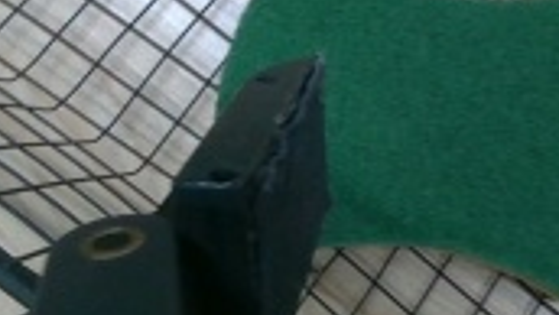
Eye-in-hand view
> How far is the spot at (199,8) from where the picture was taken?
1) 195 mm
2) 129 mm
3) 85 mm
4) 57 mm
1
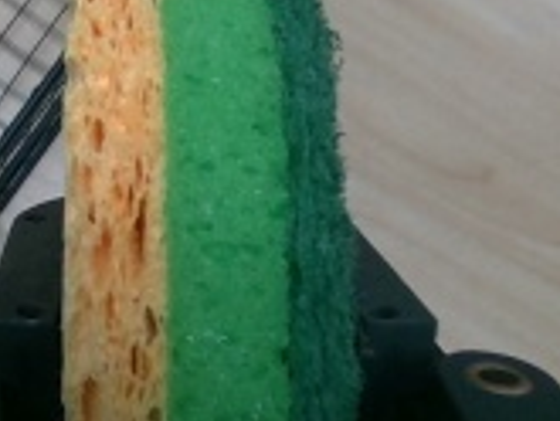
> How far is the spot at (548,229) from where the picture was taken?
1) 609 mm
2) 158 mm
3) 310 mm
3
